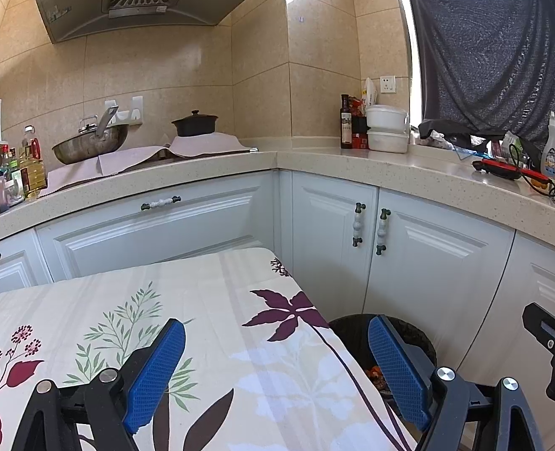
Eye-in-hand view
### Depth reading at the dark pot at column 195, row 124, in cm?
94.2

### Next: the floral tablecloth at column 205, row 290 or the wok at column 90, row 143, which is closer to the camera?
floral tablecloth

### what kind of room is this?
A home kitchen

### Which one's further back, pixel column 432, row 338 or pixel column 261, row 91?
pixel column 261, row 91

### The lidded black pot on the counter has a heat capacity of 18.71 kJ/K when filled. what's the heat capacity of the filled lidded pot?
18.71 kJ/K

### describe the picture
Open gripper fingers with blue pads are in front of a table with a patterned cover, with pale cabinets, a long counter, cookware and bottles behind it.

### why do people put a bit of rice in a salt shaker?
The rice soaks up moisture so the salt doesn't clump.

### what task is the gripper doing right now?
No clear task, the gripper is open and empty

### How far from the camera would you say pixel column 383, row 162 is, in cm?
53.6

